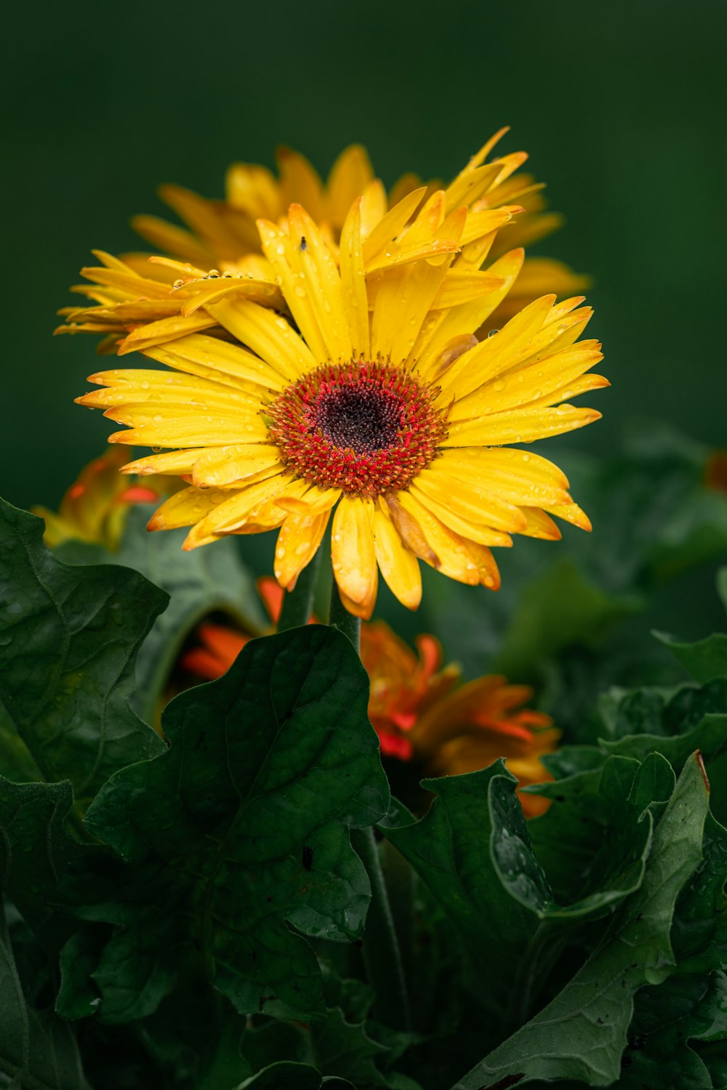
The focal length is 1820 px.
**Question:** How far from the camera would you say the orange flower located at x=423, y=705 is, in inches?
**Answer:** About 14.9 inches from the camera.

**Question:** Tell me the width of the red disc floret in the real world. (Unit: inches)
**Answer:** 1.3 inches or so.

**Question:** How long is the orange flower located at x=423, y=705, as best you can tell, in inches?
**Answer:** 3.1 inches.

